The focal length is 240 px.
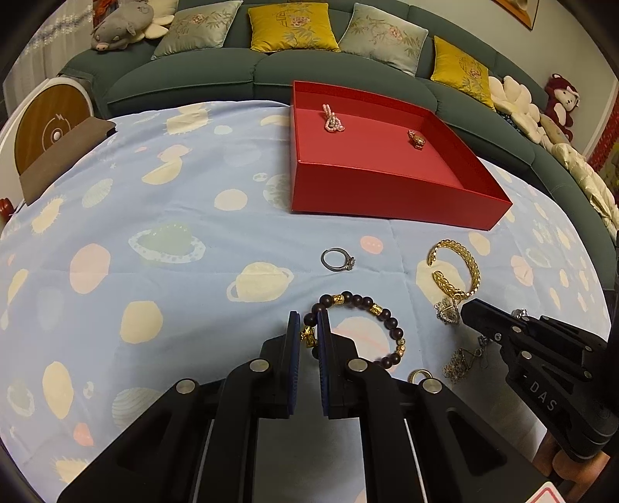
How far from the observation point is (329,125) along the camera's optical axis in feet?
0.953

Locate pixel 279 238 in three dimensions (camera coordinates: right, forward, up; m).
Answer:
(-0.024, 0.181, 0.016)

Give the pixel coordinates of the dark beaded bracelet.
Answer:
(362, 329)

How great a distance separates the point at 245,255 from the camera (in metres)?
0.168

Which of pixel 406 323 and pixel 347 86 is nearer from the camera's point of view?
pixel 406 323

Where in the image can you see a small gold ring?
[420,374]

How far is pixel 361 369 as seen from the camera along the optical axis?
7.5cm

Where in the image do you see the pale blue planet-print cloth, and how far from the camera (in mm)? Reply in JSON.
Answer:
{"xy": [155, 232], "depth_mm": 166}

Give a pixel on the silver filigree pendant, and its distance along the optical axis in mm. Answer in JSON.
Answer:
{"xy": [449, 312], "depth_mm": 164}

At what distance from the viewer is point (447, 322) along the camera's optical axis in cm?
15.9

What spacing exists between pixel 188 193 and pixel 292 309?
5.64 inches

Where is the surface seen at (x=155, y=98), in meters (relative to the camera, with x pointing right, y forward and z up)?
(-0.605, 0.628, 0.629)

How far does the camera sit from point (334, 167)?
0.516 ft

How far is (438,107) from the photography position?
705mm

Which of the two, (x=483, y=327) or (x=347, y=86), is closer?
(x=483, y=327)

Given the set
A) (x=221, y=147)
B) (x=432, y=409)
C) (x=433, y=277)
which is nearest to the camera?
(x=432, y=409)

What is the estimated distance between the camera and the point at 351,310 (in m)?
0.156

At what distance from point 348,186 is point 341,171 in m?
0.015

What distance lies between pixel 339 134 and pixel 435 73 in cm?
115.5

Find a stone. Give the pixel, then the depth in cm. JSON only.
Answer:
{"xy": [339, 260], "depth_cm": 17.7}

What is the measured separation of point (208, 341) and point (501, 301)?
0.252 meters

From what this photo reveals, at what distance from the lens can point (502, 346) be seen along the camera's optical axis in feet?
0.369
